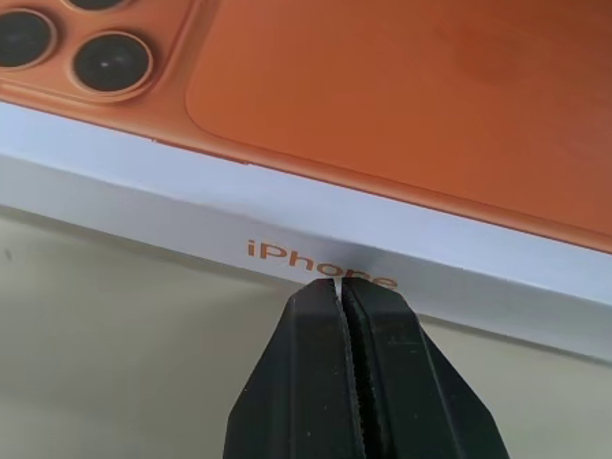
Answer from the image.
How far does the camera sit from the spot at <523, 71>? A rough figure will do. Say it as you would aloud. Ten centimetres
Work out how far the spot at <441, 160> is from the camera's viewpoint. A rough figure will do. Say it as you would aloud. Nine centimetres
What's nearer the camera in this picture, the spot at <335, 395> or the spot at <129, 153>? The spot at <335, 395>
